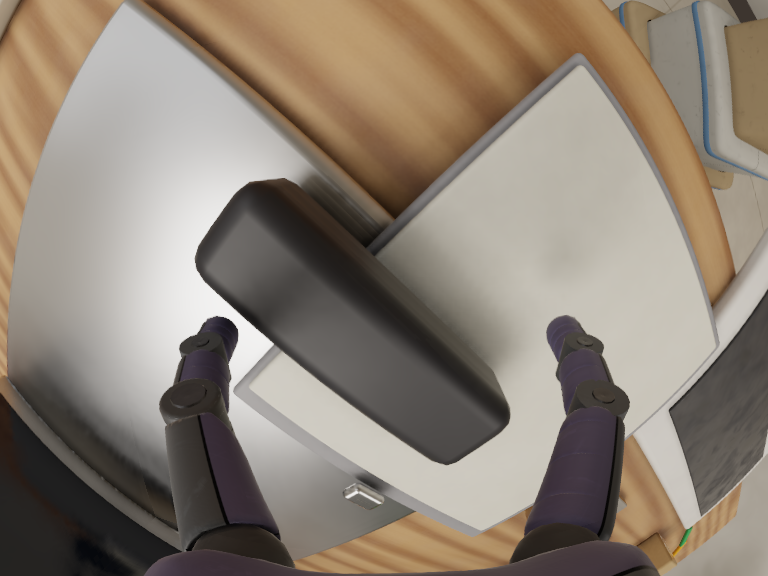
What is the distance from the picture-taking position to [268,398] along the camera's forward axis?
196mm

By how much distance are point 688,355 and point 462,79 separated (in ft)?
0.847

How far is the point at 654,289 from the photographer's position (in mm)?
167

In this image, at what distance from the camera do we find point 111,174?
159 mm

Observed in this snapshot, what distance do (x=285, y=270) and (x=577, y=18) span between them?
0.228 metres

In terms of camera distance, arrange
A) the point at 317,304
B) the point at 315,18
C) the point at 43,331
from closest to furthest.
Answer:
the point at 317,304 < the point at 315,18 < the point at 43,331

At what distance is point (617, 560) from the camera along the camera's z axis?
0.091 ft

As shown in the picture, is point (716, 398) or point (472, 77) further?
point (716, 398)

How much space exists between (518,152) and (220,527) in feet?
0.575

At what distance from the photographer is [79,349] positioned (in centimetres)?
20.7

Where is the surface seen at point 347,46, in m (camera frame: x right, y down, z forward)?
(-0.020, -0.134, 0.154)

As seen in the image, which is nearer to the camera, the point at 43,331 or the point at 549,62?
the point at 549,62

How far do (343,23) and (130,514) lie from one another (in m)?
0.534

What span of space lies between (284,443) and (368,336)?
16.1 centimetres

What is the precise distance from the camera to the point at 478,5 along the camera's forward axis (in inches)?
5.63

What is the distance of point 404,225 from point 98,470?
1.527 ft

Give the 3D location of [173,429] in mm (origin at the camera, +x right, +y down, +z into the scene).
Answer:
(-53, 35, 68)

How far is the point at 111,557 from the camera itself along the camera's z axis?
20.5 centimetres

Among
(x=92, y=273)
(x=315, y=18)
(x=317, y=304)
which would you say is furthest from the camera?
(x=92, y=273)

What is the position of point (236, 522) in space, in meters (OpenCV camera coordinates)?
(-0.027, 0.043, 0.047)

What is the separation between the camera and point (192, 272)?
0.599ft

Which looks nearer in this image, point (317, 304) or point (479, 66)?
point (317, 304)

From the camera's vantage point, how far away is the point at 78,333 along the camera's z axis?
20.1 cm
